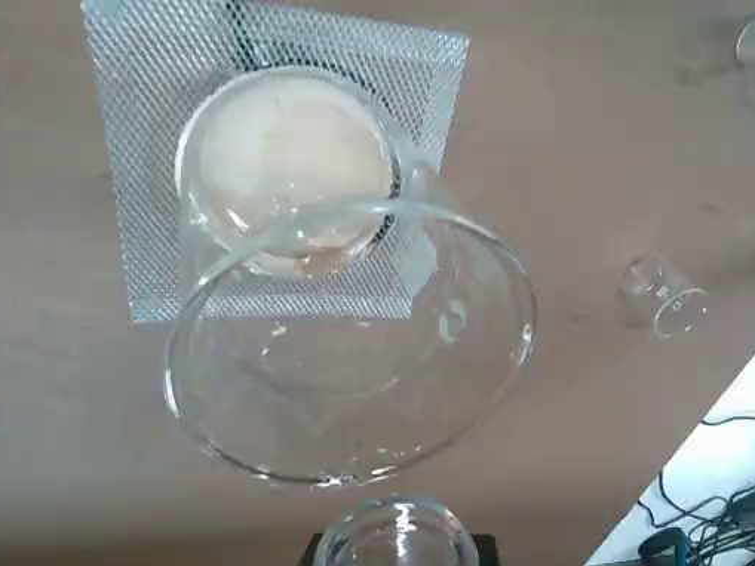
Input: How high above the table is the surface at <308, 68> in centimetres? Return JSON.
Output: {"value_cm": 13.6}
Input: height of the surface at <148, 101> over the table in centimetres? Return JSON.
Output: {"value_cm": 13.4}
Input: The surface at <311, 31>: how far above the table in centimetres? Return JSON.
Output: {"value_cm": 13.3}
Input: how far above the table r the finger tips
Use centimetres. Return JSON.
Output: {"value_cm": 27.6}
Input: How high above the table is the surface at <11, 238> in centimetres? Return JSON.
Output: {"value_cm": 0.0}
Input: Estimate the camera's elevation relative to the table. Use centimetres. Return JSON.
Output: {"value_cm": 35.3}
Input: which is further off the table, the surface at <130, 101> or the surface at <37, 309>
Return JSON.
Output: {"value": "surface at <130, 101>"}
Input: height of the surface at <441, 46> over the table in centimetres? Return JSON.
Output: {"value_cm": 13.3}
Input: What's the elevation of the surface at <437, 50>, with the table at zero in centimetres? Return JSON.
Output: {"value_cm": 13.3}
